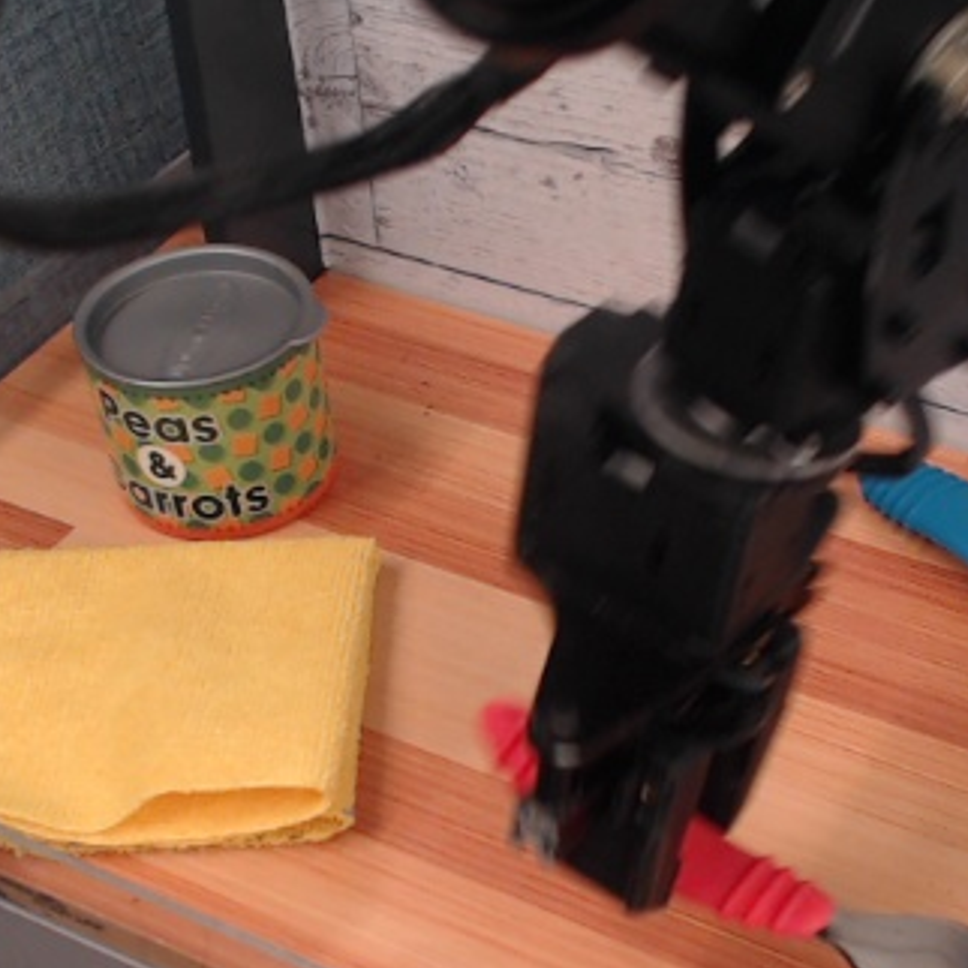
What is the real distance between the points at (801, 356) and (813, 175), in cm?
3.5
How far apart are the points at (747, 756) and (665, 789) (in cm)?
4.7
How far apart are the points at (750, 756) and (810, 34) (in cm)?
17.3
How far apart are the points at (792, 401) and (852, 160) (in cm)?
4.8
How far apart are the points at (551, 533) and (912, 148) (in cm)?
10.7
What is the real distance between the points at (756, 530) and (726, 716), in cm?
7.0
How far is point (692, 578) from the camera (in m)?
0.32
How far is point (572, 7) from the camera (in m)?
0.20
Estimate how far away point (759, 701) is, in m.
0.37
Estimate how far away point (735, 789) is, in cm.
38.4
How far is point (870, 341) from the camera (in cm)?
28.7
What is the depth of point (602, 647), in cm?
32.7
